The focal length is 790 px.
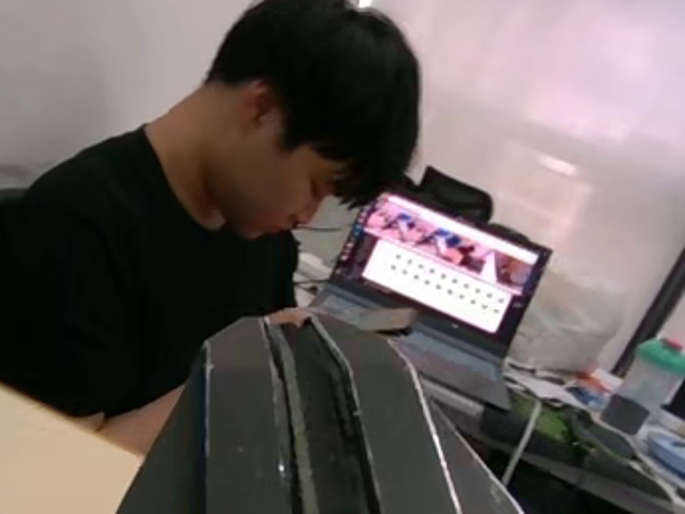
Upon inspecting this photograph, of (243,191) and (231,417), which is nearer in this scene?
(231,417)

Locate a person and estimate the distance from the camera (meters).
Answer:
(175,260), 0.870 meters

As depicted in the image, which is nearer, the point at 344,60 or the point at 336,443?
the point at 336,443

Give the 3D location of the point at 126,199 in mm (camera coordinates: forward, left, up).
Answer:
(839, 235, 63)

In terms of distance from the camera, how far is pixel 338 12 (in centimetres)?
82.8

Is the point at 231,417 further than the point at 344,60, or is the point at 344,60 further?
the point at 344,60

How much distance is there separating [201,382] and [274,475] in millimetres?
14

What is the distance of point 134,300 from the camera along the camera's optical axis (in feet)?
2.778

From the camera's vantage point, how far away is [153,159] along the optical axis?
2.831 feet

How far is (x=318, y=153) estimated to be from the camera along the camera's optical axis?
0.838 meters

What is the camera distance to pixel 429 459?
6.8 cm

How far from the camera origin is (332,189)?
869mm

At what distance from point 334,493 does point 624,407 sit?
1536 mm

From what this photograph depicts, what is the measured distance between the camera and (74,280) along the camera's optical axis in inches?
31.65

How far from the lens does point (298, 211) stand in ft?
2.895

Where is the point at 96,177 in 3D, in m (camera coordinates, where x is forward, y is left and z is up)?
(0.834, 0.267, 0.087)

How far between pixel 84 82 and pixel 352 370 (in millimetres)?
909
